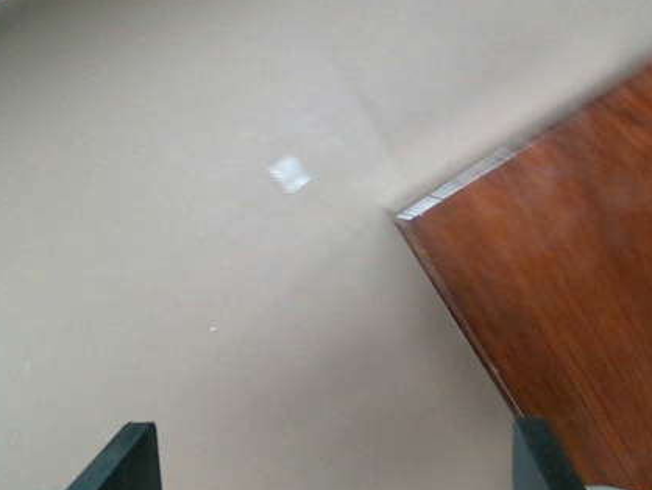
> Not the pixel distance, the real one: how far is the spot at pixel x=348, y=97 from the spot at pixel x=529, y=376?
About 0.315 m
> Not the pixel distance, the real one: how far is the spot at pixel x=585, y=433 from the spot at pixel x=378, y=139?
About 0.315 m
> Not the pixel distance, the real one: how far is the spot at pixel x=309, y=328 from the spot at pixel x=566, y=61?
About 0.353 m
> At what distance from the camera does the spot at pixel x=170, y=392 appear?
About 0.597 m
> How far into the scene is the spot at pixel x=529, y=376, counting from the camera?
About 0.368 m
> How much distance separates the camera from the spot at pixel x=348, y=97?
About 0.567 m
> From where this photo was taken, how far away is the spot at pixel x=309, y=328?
About 0.585 m
